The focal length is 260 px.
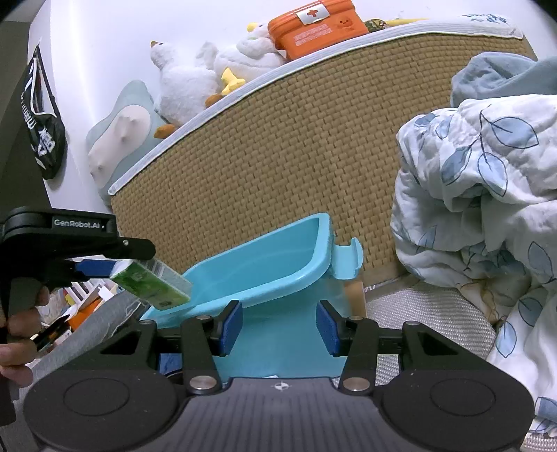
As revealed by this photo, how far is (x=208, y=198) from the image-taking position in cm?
50.8

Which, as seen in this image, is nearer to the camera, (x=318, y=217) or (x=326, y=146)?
(x=318, y=217)

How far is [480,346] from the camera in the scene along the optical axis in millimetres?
188

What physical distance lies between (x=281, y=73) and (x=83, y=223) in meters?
0.428

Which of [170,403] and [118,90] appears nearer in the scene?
[170,403]

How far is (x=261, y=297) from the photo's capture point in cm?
22.2

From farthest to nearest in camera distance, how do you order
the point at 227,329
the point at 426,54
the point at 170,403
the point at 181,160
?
the point at 181,160 → the point at 426,54 → the point at 227,329 → the point at 170,403

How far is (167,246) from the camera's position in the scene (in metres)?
0.563

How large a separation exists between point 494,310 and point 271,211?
396mm

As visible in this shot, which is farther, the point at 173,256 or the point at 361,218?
the point at 173,256

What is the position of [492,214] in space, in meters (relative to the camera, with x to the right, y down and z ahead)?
(0.184, -0.029, 0.167)

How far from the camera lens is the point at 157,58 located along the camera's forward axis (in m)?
0.517

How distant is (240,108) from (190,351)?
478 millimetres

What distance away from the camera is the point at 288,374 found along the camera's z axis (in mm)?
287

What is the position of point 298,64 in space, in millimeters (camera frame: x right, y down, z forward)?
(36, -338, 392)

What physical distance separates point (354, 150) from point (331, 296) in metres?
0.282

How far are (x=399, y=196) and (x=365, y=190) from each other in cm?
11.4

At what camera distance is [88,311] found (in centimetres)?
57.1

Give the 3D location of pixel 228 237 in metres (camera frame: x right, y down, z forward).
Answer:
(-0.101, -0.020, 0.519)

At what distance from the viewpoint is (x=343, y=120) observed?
0.410m

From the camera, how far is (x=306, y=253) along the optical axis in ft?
1.254

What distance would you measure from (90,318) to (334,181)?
59.8 centimetres

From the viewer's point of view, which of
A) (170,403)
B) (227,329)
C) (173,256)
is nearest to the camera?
(170,403)
